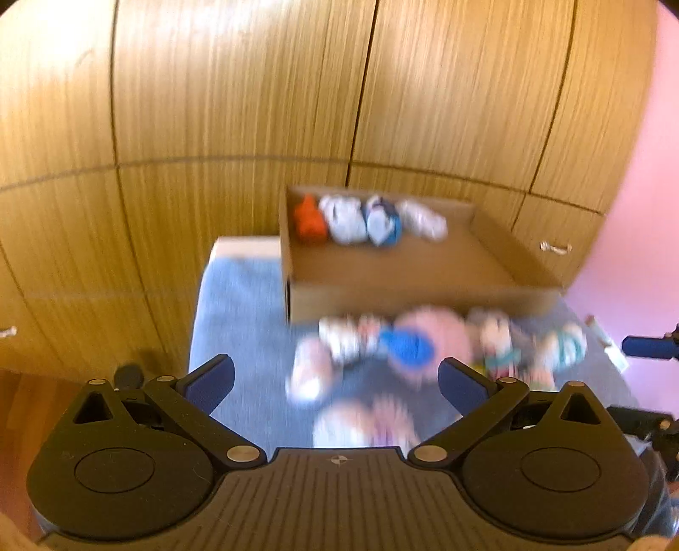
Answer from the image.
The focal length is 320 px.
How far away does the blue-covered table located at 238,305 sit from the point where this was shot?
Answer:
roughly 0.292 metres
